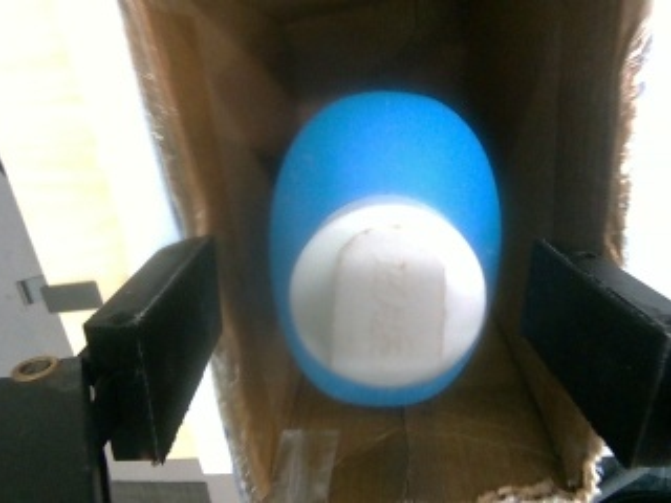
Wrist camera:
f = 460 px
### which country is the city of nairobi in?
nairobi is in kenya.

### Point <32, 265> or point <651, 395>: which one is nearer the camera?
point <651, 395>

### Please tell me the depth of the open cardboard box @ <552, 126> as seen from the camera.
5.1 inches

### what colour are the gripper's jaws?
the gripper's jaws are black.

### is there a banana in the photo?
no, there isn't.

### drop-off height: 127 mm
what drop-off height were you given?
the drop-off height given is 127 mm.

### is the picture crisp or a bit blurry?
it's a bit blurry, with some overexposed bright areas at the sides.

